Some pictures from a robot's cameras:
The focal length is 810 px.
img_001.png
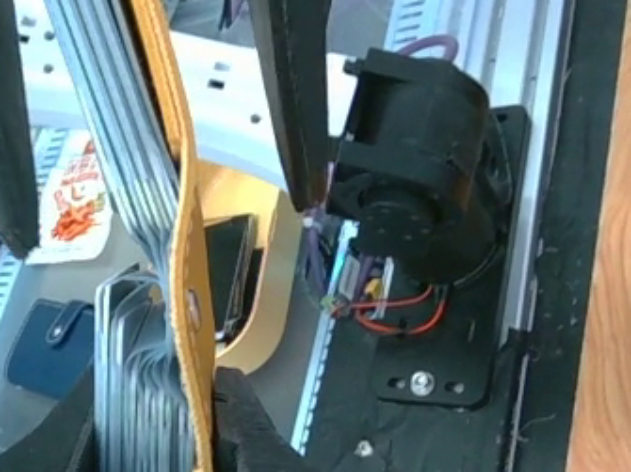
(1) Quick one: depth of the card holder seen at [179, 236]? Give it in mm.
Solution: 107mm
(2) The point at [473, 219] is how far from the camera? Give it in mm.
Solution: 450mm
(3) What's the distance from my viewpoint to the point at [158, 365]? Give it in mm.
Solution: 105mm
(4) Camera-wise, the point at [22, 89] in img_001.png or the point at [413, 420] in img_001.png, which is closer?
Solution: the point at [22, 89] in img_001.png
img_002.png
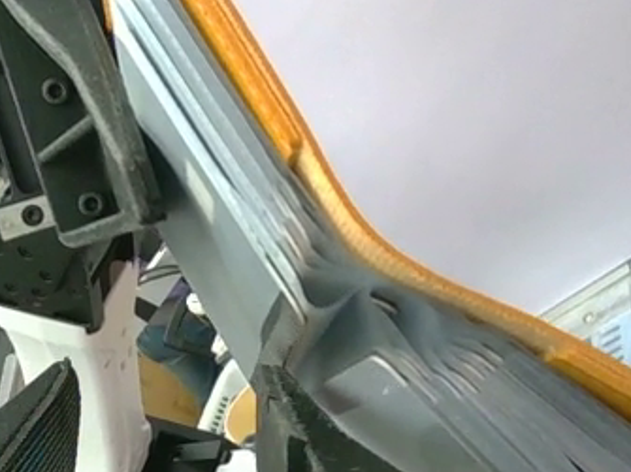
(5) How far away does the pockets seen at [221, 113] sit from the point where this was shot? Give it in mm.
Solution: 112mm
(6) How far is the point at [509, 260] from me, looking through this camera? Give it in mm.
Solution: 730mm
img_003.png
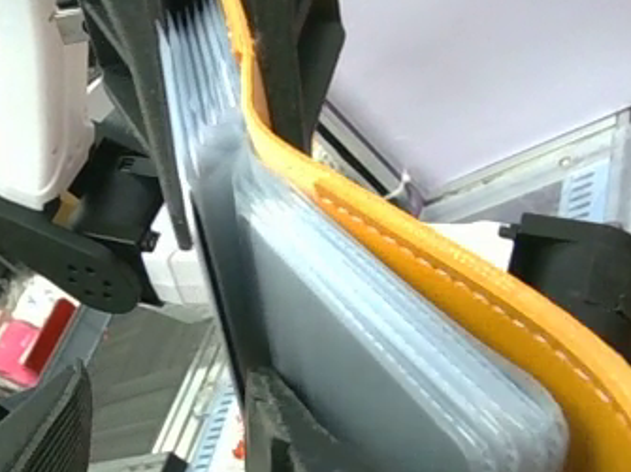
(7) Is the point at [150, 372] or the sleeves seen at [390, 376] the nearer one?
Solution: the sleeves seen at [390, 376]
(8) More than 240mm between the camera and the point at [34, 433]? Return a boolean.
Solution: false
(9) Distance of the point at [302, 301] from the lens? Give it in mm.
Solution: 104mm
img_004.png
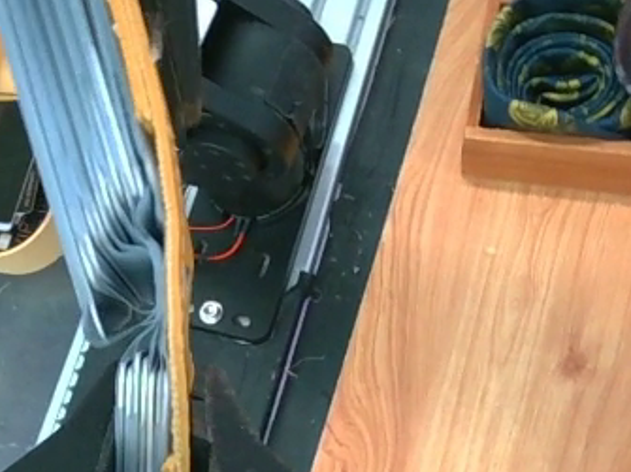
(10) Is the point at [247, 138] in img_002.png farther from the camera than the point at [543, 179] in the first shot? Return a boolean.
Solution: false
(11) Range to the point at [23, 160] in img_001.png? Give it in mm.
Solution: 130mm
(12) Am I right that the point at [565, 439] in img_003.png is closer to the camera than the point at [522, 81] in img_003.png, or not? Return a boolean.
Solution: true
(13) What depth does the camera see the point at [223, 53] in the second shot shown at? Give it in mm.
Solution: 110mm
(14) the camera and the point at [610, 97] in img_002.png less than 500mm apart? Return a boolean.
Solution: false
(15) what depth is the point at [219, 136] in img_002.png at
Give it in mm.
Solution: 113mm
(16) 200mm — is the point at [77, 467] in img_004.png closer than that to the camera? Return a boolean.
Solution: true
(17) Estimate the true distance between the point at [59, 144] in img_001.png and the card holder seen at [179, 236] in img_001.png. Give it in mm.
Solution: 735mm
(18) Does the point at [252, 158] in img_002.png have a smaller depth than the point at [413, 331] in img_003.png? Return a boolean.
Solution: false
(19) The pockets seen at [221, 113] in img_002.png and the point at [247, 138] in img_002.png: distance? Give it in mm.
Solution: 5mm
